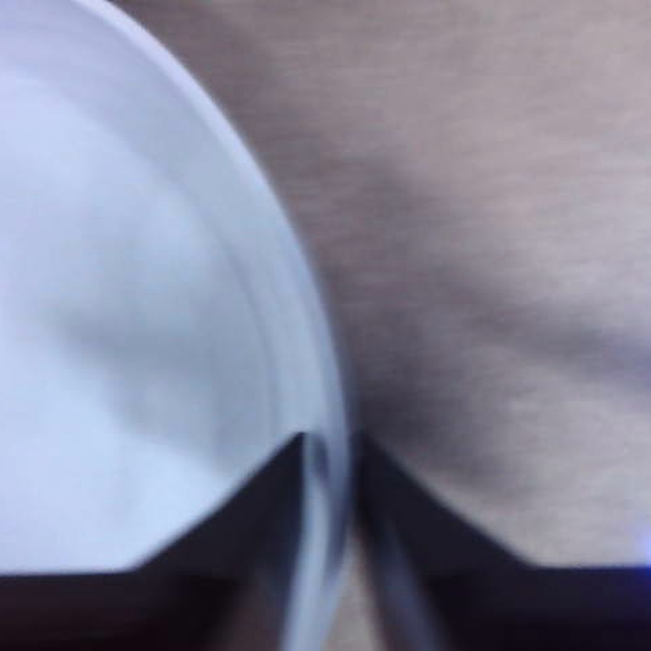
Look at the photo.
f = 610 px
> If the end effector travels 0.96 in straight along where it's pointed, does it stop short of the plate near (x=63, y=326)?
yep
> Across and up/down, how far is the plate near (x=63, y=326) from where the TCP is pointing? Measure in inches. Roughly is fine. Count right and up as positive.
-3, +1
